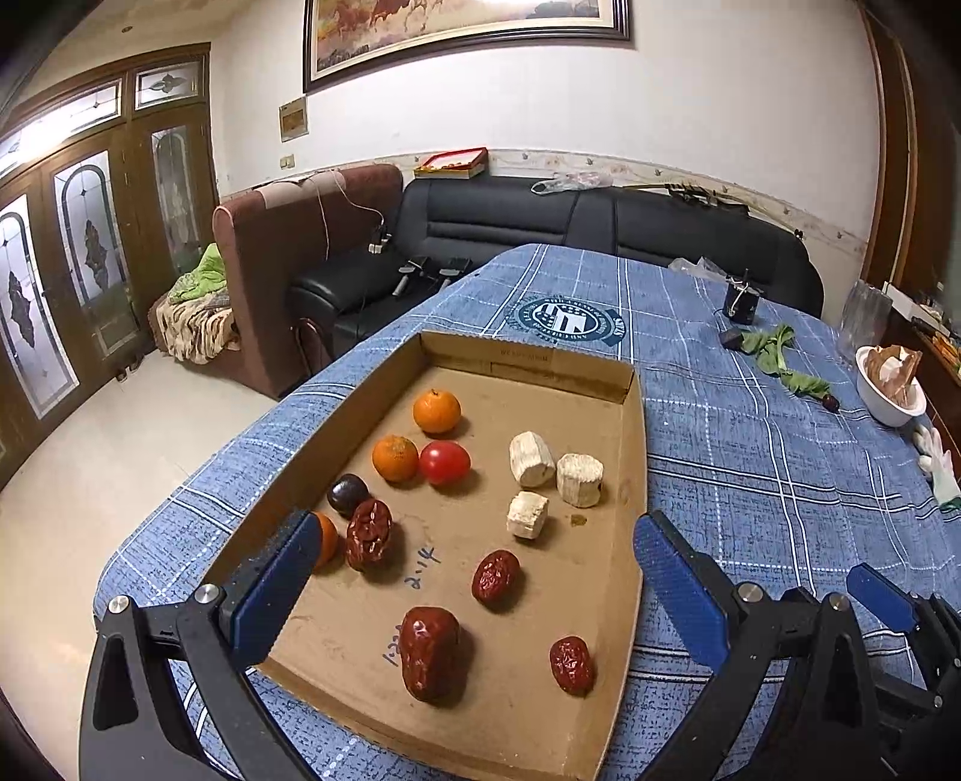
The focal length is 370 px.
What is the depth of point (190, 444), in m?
1.33
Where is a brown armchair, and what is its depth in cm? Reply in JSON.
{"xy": [268, 231], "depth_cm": 114.3}
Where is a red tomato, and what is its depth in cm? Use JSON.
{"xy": [445, 462], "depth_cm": 22.9}
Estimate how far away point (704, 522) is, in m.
0.21
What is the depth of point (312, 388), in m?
0.33
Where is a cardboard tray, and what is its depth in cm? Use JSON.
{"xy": [569, 399], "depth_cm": 32.0}
